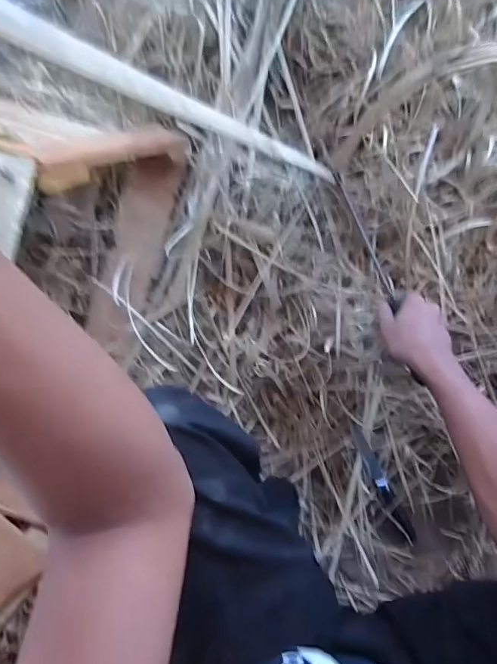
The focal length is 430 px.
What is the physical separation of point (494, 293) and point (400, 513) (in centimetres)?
35.9

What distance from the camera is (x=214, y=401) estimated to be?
0.698 meters

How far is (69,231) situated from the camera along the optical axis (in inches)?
26.98

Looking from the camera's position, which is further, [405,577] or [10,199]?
[405,577]

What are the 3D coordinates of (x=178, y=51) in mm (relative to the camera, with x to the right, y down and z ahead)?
(-106, -429, 742)

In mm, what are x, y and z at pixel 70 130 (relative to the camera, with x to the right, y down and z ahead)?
(-224, -248, 595)

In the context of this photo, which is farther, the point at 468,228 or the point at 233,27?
the point at 233,27

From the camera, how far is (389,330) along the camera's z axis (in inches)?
20.98

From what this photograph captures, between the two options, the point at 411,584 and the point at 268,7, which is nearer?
the point at 411,584

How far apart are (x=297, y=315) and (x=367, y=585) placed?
42.8 cm

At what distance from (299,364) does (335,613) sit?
34.7 cm

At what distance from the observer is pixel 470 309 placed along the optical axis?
0.617 m

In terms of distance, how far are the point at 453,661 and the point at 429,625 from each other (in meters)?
0.036

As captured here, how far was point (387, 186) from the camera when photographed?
25.23 inches

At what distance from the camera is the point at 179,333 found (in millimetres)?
695

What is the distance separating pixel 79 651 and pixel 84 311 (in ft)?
1.831

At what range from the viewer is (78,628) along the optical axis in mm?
206

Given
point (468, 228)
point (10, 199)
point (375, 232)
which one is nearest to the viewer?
point (10, 199)

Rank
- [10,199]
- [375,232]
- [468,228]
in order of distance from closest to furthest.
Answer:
[10,199] < [468,228] < [375,232]

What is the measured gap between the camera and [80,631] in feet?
0.671

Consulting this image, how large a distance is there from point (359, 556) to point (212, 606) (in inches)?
14.07

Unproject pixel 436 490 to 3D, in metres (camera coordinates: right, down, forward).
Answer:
(0.302, 0.256, 0.639)

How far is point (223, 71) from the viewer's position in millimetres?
707
